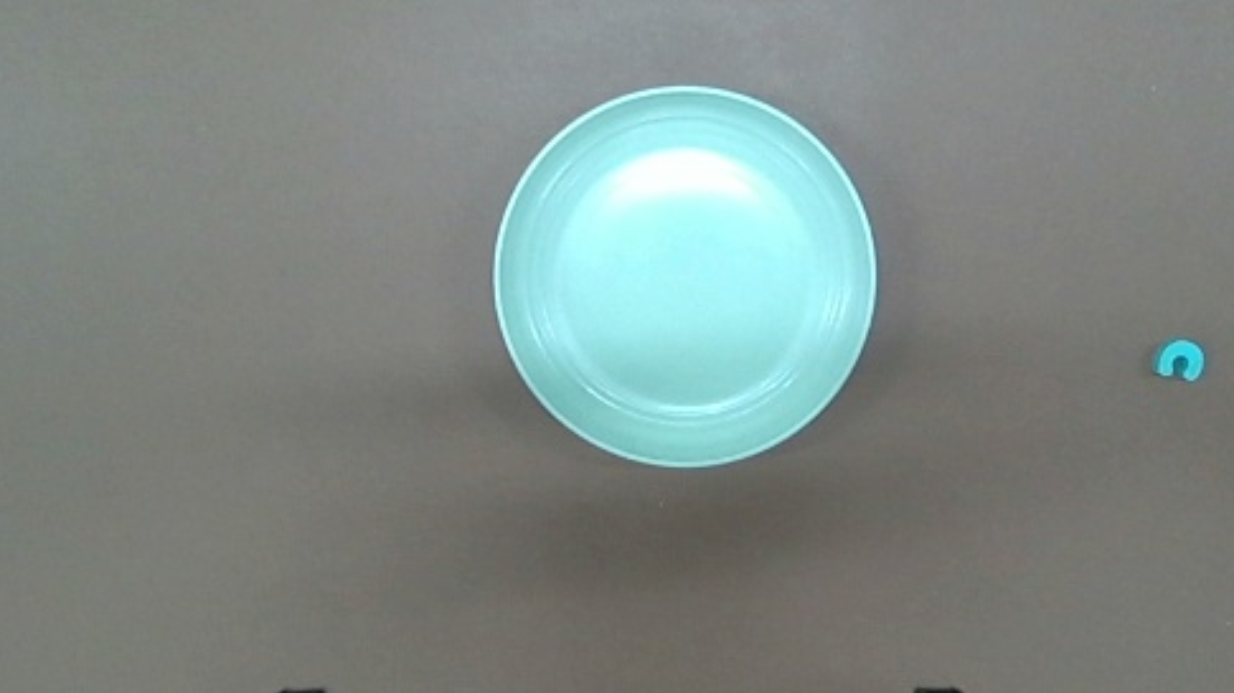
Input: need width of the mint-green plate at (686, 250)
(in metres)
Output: 0.196 metres
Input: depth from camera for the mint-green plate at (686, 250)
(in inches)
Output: 20.7 inches
